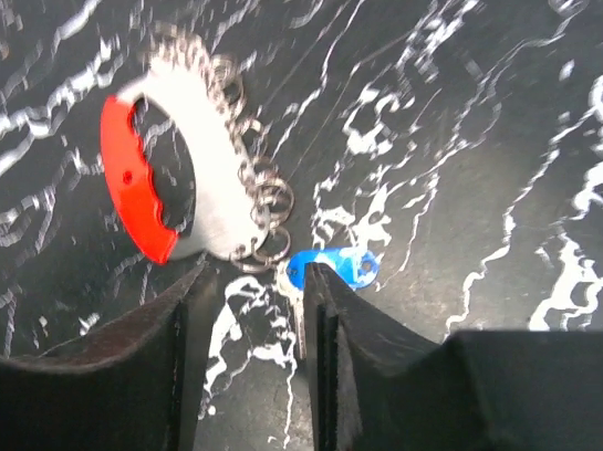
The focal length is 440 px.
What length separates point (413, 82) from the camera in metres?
0.25

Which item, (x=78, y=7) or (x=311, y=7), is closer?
(x=311, y=7)

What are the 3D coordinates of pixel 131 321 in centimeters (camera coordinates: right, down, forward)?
(-3.8, 2.1, 9.5)

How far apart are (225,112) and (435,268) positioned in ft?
0.50

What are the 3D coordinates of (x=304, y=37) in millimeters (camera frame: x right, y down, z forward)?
(2, -119, 272)

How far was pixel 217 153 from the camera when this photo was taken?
26.1 centimetres

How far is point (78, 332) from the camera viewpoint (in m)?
0.26

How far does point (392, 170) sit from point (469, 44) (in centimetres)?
8.8

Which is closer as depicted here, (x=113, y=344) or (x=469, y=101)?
(x=113, y=344)

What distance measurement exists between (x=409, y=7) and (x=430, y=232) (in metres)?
0.14

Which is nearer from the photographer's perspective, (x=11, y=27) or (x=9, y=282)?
(x=9, y=282)

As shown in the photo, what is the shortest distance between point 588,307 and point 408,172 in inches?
4.30

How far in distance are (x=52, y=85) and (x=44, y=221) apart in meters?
0.10

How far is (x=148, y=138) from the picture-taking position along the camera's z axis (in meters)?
0.28

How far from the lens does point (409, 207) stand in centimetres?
23.9

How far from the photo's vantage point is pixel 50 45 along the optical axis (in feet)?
1.00

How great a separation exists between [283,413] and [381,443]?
180mm

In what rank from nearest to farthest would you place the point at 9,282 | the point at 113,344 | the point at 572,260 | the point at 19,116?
the point at 113,344 → the point at 572,260 → the point at 9,282 → the point at 19,116

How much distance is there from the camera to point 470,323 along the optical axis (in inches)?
8.77

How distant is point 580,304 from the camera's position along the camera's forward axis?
217mm

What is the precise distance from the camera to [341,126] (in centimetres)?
25.6

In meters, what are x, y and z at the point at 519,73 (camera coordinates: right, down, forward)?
(0.122, -0.085, 0.246)

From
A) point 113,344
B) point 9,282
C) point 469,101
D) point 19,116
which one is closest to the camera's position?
point 113,344
